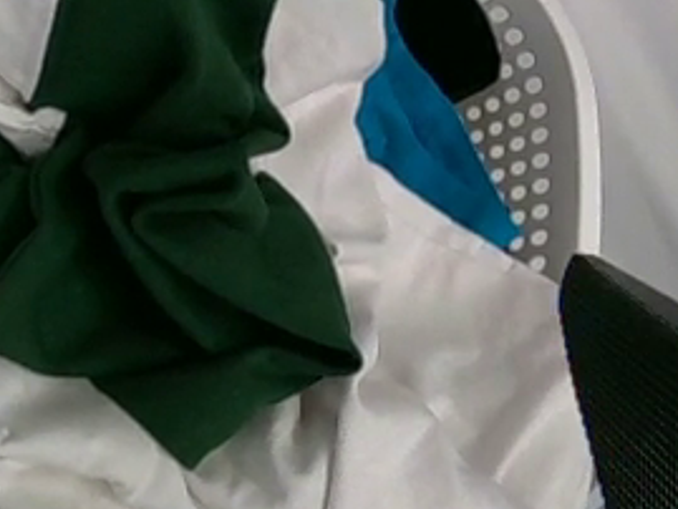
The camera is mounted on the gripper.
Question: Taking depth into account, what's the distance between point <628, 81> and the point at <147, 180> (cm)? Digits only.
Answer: 39.2

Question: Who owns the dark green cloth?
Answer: The photo can't show who owns the dark green cloth.

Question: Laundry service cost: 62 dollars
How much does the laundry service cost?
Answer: The laundry service costs 62 dollars.

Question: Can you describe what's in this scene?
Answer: A crumpled dark green cloth lies on top of white fabric, with a piece of blue cloth near the top. Beside the blue cloth is a grey surface with rows of pale dots and a white rim. A black textured object, probably part of the gripper, comes in from the right edge.

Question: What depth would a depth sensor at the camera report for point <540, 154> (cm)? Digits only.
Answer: 41.0

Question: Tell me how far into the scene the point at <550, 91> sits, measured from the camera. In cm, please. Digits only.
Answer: 41.9

